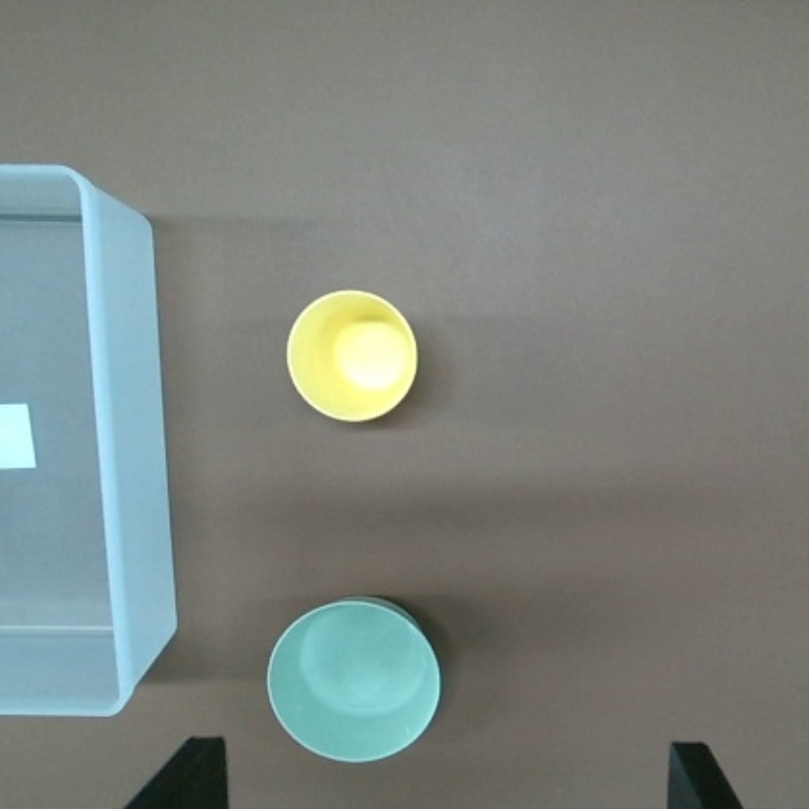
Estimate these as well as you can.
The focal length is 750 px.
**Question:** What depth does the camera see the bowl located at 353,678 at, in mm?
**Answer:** I'd estimate 570 mm.

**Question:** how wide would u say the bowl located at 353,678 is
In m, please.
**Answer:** 0.121 m, roughly.

